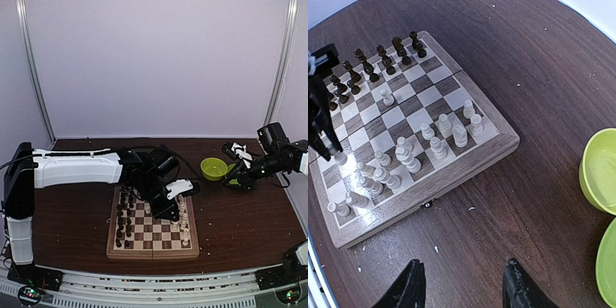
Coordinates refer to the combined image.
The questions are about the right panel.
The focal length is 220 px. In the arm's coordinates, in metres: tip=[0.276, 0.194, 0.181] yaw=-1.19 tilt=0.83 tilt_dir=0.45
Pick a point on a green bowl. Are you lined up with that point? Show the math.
Green bowl: at (615, 170)
Going straight down, the gripper lands at: (473, 253)
Error right in the image ≈ 0.207 m
Error up in the image ≈ 0.089 m
Image right, in the arm's axes = (cos(yaw), sin(yaw)) = (cos(-1.19), sin(-1.19)) = (0.372, -0.928)
Image up, in the arm's axes = (-sin(yaw), cos(yaw)) = (0.928, 0.372)
Move = error right × image right + error up × image up = 0.207 × (0.372, -0.928) + 0.089 × (0.928, 0.372) = (0.160, -0.159) m
Target = tip + move = (0.276, 0.194) + (0.160, -0.159) = (0.436, 0.035) m
Distance to move = √(0.160² + (-0.159)²) = 0.226 m
Lined up (within 0.02 m)? 0.226 ≥ 0.02, so no
